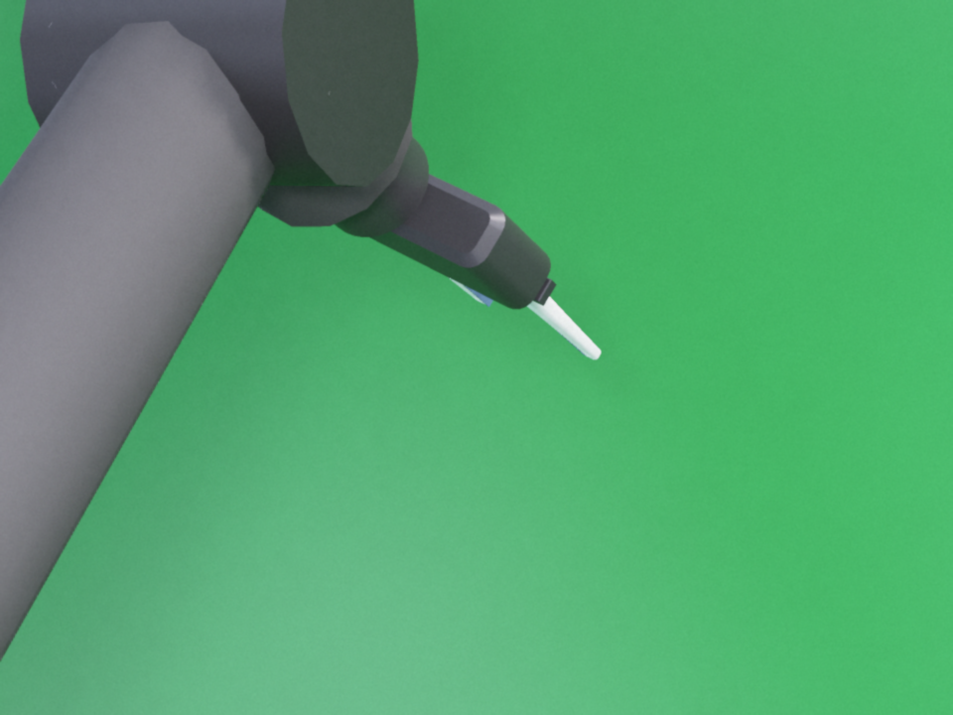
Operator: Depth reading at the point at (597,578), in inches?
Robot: 42.3in
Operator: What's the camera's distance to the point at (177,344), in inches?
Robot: 22.0in
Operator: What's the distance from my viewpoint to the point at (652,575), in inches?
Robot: 41.9in
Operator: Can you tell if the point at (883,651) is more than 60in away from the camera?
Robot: no
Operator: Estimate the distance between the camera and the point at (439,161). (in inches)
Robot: 51.8in
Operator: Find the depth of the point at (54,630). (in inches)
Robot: 46.3in
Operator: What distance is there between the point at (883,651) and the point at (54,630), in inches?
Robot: 19.6in
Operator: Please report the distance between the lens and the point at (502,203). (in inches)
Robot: 50.1in
